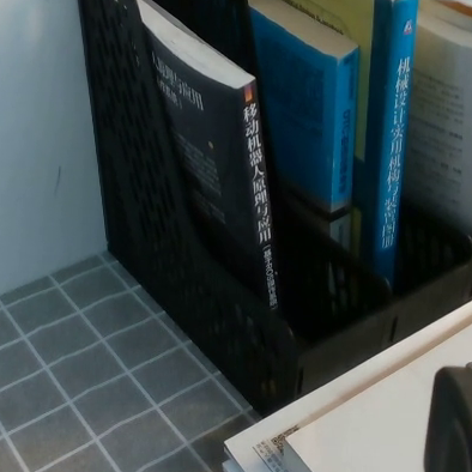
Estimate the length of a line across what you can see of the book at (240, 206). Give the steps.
Physical span ≈ 17.9 cm
Edge pixels: (193, 34), (266, 301)
Span in pixels = √((266 − 193)² + (301 − 34)²) = 277 px
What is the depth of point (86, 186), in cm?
65.2
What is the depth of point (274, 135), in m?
0.547
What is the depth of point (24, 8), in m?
0.535
